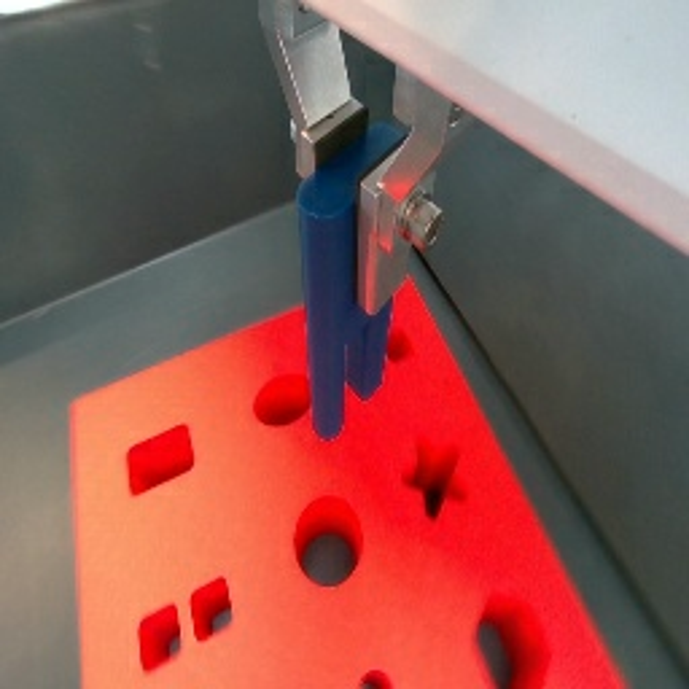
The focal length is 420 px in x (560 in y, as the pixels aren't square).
Quick one: depth of the spot at pixel (501,475)? Write numbers in words.
Twenty-four centimetres.
Which is the far one, the spot at pixel (165,582) or the spot at pixel (601,351)?
The spot at pixel (601,351).
What's the depth to the spot at pixel (313,219)? Write numbers in words.
Twelve centimetres.
